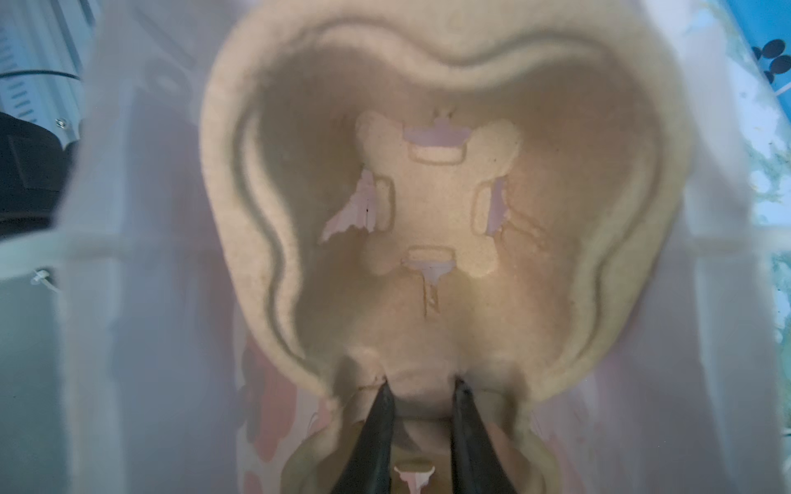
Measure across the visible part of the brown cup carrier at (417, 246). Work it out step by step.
True span ≈ 10.2 cm
Edge pixels: (223, 246), (660, 246)
Apparent span = 660 - 223 = 437 px
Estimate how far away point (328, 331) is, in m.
0.091
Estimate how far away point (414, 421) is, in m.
0.093
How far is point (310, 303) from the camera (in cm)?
8.5
